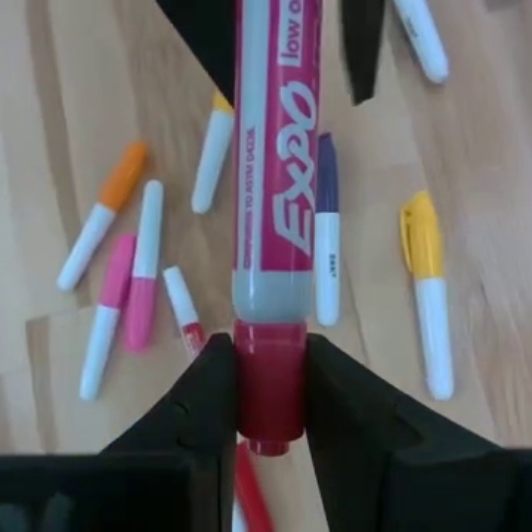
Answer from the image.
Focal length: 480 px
Prompt: Please, the length of the yellow cap at pixel (421, 243)? Answer in centimeters. Answer in a sentence.
Response: The actual length of the yellow cap at pixel (421, 243) is close to 3.6 cm.

Prompt: How far from the camera would you say the dark purple cap at pixel (327, 189) is? Answer in centimeters. Answer in a sentence.
Response: In this image, the depth of the dark purple cap at pixel (327, 189) is roughly 22.1 cm.

Prompt: Estimate the distance from the camera to the big pink pen at pixel (274, 132). Answer in centimeters. Answer in a sentence.
Response: The big pink pen at pixel (274, 132) sits 9.2 cm from the camera.

